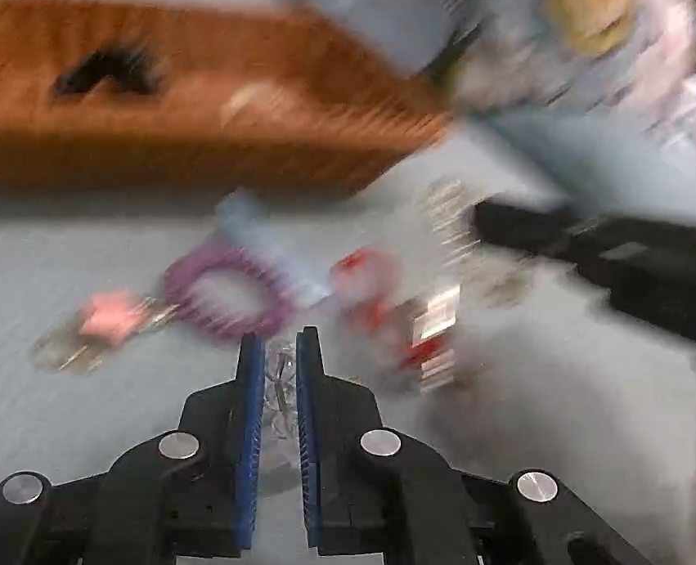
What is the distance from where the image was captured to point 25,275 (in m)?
0.18

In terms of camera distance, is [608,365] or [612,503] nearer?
[612,503]

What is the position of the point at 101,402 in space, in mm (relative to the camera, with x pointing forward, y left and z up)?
(159, 85, -45)

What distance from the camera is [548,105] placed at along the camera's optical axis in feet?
1.76

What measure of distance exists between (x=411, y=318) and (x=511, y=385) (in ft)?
0.20

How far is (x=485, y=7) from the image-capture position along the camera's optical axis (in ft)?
1.60

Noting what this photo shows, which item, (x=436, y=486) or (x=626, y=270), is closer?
(x=436, y=486)

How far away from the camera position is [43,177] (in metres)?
0.21

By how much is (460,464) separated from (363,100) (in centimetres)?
25.2

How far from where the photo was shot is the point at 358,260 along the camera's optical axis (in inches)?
10.60

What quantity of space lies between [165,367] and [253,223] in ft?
0.29

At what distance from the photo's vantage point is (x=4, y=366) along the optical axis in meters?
0.15

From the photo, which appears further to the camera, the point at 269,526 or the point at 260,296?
the point at 260,296

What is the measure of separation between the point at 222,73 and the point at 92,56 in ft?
0.43

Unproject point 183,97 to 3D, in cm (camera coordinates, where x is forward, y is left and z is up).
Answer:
(31.0, 11.0, 12.4)

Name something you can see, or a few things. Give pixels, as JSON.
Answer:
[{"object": "clear crystal chain", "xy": [278, 384]}]

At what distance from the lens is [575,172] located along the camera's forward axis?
487 mm

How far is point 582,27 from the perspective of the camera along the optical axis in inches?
18.99
